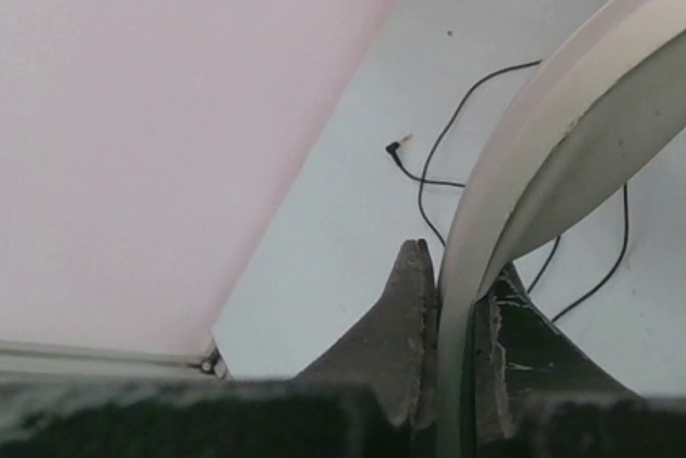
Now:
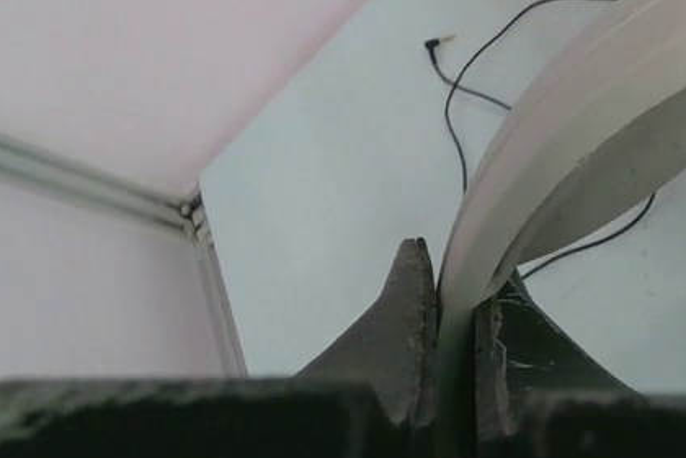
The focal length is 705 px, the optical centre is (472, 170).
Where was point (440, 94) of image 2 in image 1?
[411, 191]
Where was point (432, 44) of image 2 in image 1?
[393, 148]
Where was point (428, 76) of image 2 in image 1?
[397, 177]
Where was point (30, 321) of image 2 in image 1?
out of view
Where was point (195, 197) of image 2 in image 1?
[212, 351]
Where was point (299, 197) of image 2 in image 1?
[307, 324]
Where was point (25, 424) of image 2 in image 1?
on the gripper
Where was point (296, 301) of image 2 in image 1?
hidden
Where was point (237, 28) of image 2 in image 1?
[212, 180]
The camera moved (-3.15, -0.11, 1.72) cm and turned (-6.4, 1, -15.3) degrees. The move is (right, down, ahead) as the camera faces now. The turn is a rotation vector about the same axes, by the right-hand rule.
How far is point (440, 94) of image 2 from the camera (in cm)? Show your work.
In image 1: (411, 191)
Lens distortion: small
Without the rotation = (411, 191) rotated by (6.4, -1, 15.3) degrees = (406, 94)
Parallax in x = 406 - 440 = -34 px
Pixels from centre = 406 - 472 = -66 px
Depth = (focal length * move right - pixels from centre * move ahead) / parallax = (705 * (-3.15) - (-66) * 1.72) / (-34) = (-2220.75 - (-113.52)) / (-34) = -2107.23 / (-34) = 62.0 cm
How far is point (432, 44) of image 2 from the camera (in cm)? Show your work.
In image 1: (393, 148)
Lens distortion: small
Without the rotation = (393, 148) rotated by (6.4, -1, 15.3) degrees = (399, 47)
Parallax in x = 399 - 432 = -33 px
Pixels from centre = 399 - 472 = -73 px
Depth = (focal length * move right - pixels from centre * move ahead) / parallax = (705 * (-3.15) - (-73) * 1.72) / (-33) = (-2220.75 - (-125.56)) / (-33) = -2095.19 / (-33) = 63.5 cm
